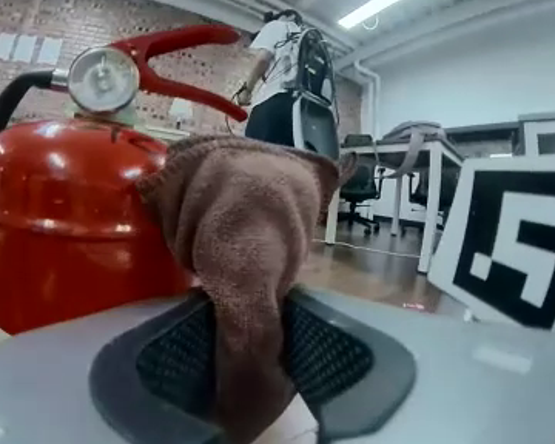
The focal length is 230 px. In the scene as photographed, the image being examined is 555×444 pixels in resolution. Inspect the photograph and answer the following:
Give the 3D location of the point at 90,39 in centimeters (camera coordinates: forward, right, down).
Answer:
(135.6, -178.1, -167.1)

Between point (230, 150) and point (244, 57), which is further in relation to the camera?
point (244, 57)

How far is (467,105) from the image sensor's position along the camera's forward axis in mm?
2206

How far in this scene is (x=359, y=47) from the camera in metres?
2.664

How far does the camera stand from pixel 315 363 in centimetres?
8.2

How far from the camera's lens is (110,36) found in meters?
1.448

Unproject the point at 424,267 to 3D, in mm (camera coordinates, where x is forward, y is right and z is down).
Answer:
(1187, 796, 268)

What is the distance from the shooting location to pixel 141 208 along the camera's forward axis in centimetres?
9.2

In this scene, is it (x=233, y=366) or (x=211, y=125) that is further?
(x=211, y=125)

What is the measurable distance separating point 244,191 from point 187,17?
2.909 meters

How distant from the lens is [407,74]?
2.664 metres

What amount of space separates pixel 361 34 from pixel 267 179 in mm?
3685

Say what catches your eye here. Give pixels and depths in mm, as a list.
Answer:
- cloth [245, 233]: 88 mm

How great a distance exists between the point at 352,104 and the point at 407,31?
4.399 ft

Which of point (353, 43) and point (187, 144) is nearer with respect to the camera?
point (187, 144)

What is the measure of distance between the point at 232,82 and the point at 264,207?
268.7 cm

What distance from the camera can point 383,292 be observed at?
0.919 m

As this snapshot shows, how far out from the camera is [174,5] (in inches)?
64.79
